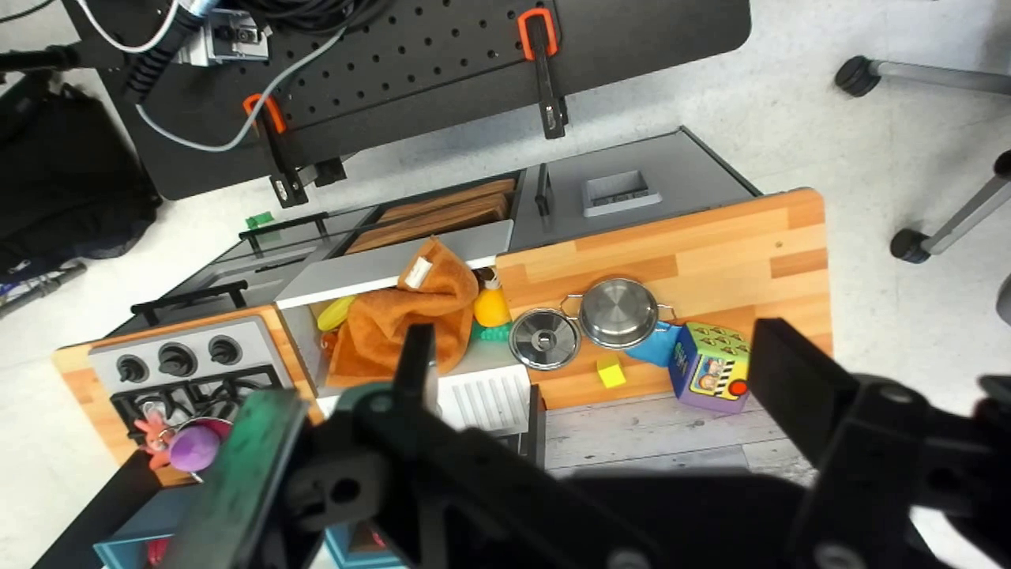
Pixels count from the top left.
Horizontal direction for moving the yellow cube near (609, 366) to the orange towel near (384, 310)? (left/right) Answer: Left
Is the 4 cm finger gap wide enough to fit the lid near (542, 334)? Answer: No
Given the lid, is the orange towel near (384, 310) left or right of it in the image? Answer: Left
